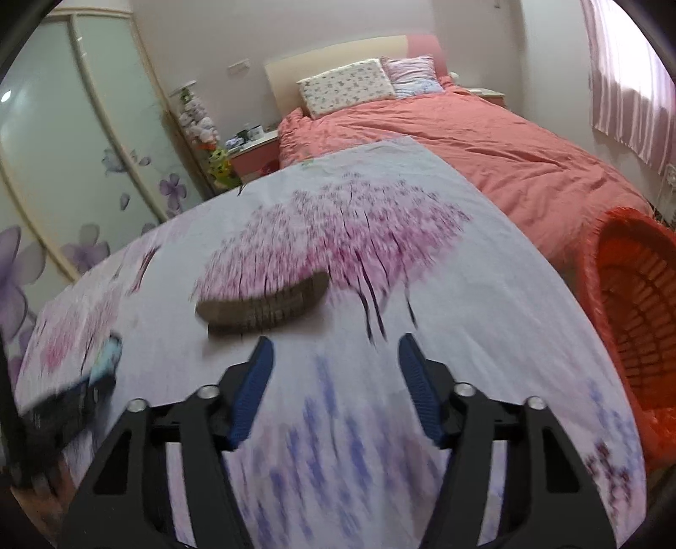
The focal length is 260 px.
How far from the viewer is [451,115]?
3.838 ft

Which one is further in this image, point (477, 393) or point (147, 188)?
point (147, 188)

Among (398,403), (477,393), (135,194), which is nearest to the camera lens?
(477,393)

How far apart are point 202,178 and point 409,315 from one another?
2427 millimetres

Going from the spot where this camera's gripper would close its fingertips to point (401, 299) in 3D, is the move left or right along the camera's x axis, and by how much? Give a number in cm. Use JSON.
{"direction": "right", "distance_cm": 4.0}

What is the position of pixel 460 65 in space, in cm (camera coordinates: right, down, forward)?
(114.3, -194.9, 163.7)

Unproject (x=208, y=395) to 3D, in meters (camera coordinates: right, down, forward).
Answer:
(-0.041, 0.039, 0.070)

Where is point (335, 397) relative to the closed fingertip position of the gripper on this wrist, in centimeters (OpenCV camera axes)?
(-0.3, 3.2, 0.5)

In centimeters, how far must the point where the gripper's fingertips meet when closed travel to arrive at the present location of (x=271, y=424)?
6.5

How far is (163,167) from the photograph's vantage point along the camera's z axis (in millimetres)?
1447

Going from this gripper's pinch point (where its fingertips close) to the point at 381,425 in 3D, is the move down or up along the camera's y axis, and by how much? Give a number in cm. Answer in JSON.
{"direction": "down", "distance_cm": 4.2}

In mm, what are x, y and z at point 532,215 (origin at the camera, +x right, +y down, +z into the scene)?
(492, -149, 514)

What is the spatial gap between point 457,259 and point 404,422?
11.9 cm

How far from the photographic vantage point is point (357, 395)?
0.13 metres

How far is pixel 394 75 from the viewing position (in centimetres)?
155.6

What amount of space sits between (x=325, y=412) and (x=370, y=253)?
0.12m

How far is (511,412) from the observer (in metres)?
0.06

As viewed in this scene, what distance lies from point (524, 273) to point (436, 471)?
14.1 cm

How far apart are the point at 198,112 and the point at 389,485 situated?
2.25 m

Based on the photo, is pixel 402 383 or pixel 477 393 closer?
pixel 477 393

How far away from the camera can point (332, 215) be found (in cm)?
25.4

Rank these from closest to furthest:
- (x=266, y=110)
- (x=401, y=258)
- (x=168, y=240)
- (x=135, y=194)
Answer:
(x=401, y=258) < (x=168, y=240) < (x=135, y=194) < (x=266, y=110)

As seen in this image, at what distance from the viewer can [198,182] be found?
1.96m

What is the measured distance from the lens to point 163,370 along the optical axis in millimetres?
173

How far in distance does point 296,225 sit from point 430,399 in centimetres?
21.7

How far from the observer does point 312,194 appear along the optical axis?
0.30 meters

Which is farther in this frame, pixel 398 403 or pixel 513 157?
pixel 513 157
